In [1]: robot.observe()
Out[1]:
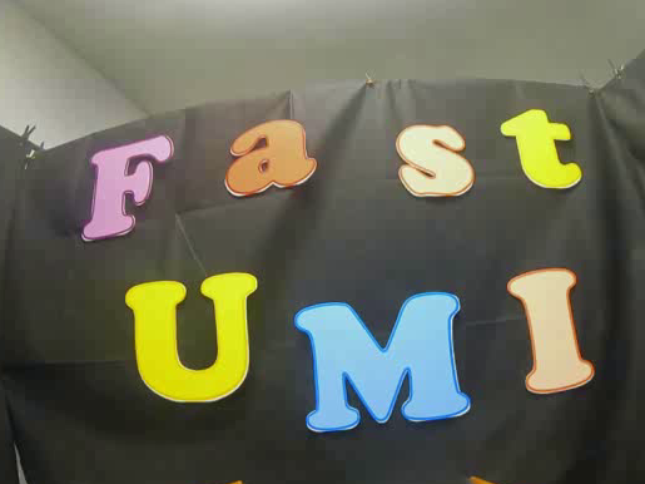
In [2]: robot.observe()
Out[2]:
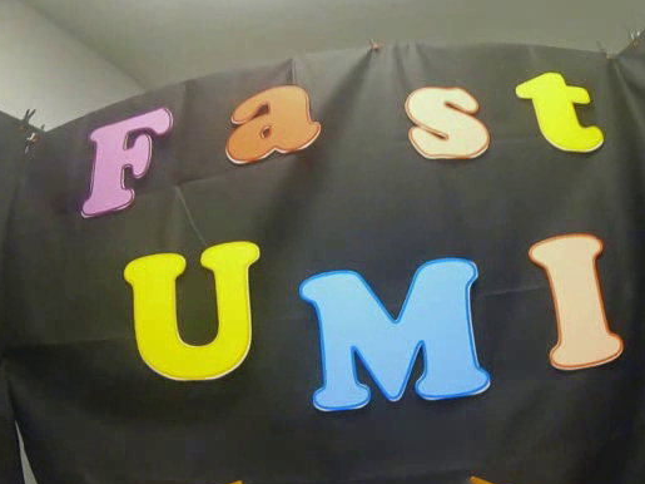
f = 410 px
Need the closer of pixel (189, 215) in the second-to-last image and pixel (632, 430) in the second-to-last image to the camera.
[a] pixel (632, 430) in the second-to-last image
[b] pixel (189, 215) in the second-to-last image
[a] pixel (632, 430) in the second-to-last image
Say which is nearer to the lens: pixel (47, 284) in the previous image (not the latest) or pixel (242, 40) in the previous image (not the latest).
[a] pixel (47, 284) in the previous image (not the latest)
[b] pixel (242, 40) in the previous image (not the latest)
[a] pixel (47, 284) in the previous image (not the latest)
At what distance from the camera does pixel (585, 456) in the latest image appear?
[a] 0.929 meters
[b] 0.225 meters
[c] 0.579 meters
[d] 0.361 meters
[c] 0.579 meters
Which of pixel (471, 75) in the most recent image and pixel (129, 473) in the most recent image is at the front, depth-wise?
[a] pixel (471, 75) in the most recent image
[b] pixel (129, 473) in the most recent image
[b] pixel (129, 473) in the most recent image
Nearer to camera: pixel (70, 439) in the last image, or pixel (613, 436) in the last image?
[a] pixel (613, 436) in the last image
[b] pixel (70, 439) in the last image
[a] pixel (613, 436) in the last image
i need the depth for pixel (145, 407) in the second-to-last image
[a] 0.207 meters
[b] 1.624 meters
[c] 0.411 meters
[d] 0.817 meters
[d] 0.817 meters
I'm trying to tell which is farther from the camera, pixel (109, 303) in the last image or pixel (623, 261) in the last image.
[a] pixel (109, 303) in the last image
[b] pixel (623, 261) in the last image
[a] pixel (109, 303) in the last image
